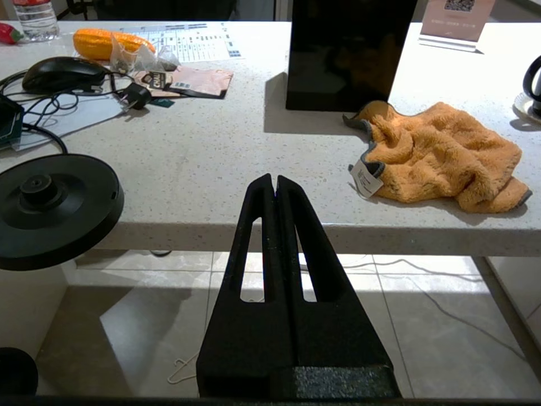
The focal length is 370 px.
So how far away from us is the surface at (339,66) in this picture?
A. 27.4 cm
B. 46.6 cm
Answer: B.
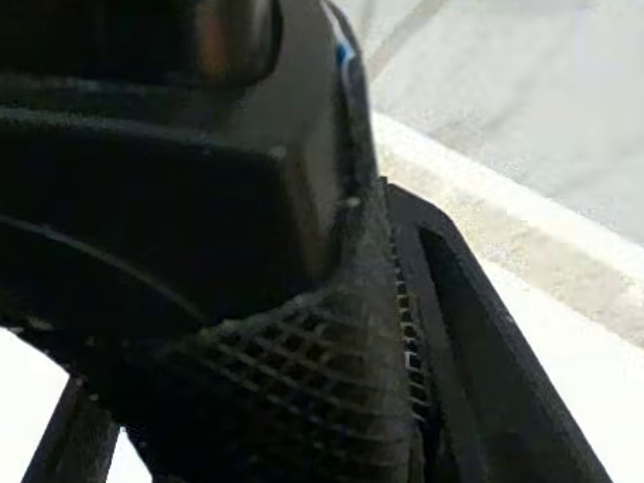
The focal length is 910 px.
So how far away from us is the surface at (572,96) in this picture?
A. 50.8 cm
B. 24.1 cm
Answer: A.
